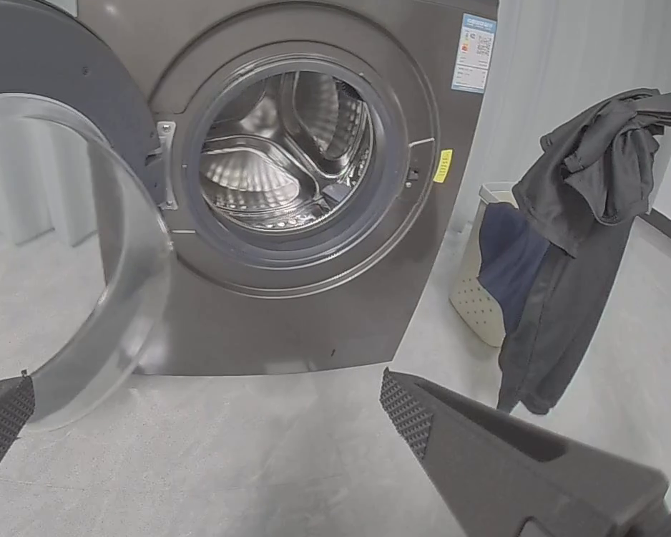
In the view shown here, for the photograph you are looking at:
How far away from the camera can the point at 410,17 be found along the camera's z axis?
44.6cm

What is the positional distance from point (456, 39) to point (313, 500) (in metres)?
0.751

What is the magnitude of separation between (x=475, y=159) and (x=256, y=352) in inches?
40.22

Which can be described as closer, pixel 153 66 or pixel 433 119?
pixel 153 66

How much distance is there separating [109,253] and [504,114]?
54.99 inches

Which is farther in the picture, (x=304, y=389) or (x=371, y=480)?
(x=304, y=389)

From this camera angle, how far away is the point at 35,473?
46.7cm

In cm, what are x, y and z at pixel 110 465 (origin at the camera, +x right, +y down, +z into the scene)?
(-35.4, 36.4, 54.0)

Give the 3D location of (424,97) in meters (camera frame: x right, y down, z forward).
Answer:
(0.144, -0.244, 0.532)

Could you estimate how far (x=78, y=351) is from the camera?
352 mm

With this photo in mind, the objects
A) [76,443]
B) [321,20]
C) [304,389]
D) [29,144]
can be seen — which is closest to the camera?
[29,144]

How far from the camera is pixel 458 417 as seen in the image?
8.9cm

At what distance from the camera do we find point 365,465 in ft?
2.288

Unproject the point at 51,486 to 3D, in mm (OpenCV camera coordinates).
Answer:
(-426, 398, 467)

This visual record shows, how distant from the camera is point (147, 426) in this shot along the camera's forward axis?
622 mm

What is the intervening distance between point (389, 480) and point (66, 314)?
2.040 feet

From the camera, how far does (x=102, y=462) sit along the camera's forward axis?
538 mm

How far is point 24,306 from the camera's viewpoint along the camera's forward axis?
0.904ft

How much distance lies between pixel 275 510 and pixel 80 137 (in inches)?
24.84

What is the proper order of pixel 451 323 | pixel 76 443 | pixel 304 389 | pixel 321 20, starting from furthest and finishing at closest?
pixel 451 323, pixel 304 389, pixel 76 443, pixel 321 20

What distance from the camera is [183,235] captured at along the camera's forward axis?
0.532m

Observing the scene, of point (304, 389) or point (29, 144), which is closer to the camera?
point (29, 144)

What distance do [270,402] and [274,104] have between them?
618mm
